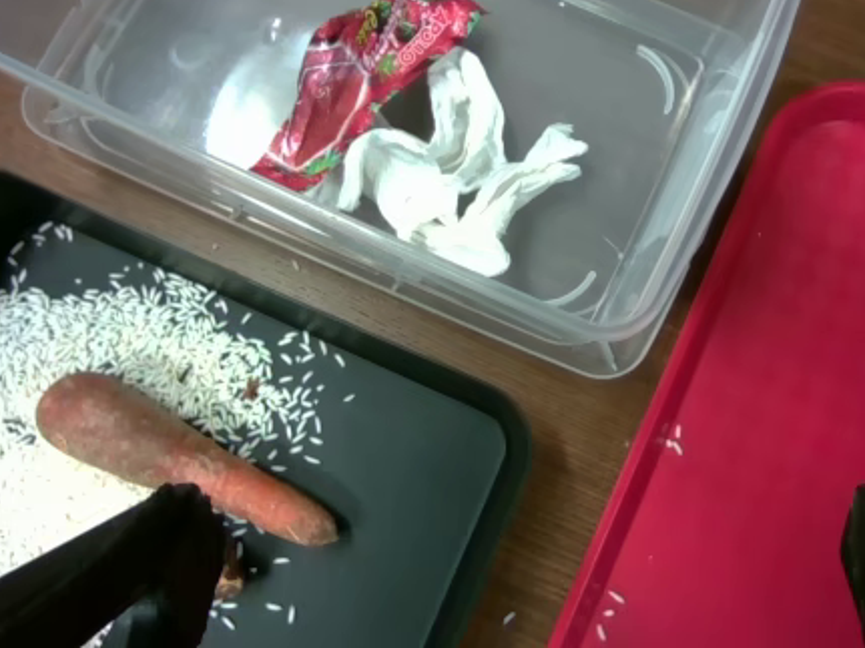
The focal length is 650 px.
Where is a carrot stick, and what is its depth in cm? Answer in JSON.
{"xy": [169, 458], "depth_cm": 25.5}
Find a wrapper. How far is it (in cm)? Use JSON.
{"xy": [362, 77], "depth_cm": 28.8}
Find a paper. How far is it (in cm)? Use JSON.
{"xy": [452, 177], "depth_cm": 28.0}
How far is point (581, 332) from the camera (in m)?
0.211
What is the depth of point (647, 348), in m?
0.291
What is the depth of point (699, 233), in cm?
21.1
